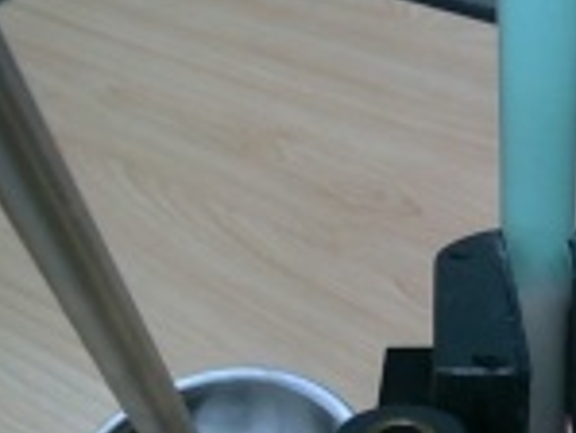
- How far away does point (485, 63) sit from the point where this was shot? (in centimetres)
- Point (485, 63) is at a depth of 55.8 centimetres.
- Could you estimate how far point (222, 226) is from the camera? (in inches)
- Along the camera's viewing axis, point (222, 226) is 19.4 inches out.
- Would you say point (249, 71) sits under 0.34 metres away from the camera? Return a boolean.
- false
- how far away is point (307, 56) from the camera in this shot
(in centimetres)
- Relative to the camera, point (307, 56) sits at a depth of 59.8 centimetres.
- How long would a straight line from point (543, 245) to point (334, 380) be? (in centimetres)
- The straight-line distance between point (543, 245) and point (334, 380) is 31.7 centimetres.
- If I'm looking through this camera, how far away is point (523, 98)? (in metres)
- The z-distance from the camera to point (523, 98) is 0.088 metres.
